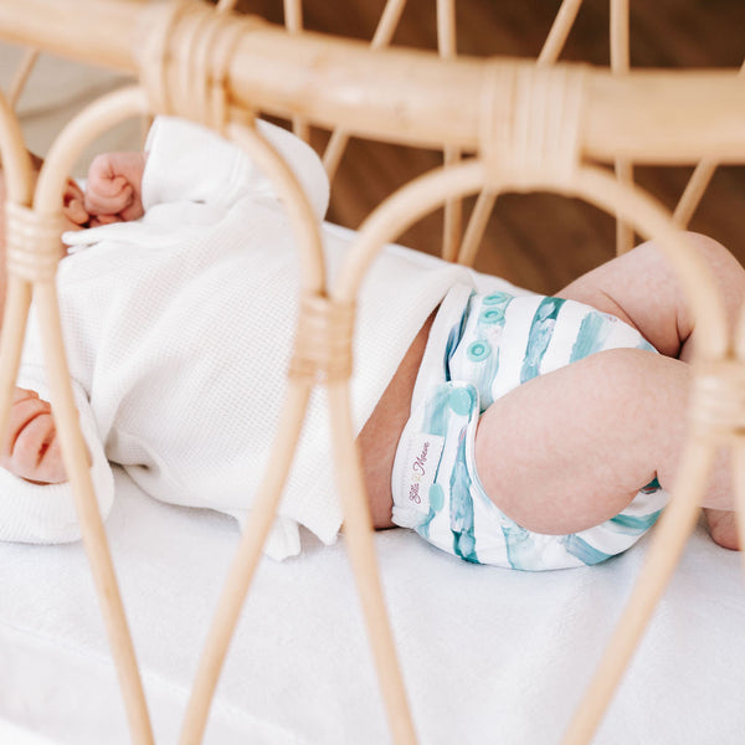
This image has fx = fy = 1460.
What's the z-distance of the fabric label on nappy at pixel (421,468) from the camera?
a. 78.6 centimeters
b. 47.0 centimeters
a. 78.6 centimeters
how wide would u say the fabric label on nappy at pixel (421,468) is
1.7 centimeters
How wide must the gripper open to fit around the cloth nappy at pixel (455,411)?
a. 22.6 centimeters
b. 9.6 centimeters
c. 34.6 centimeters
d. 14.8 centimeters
d. 14.8 centimeters
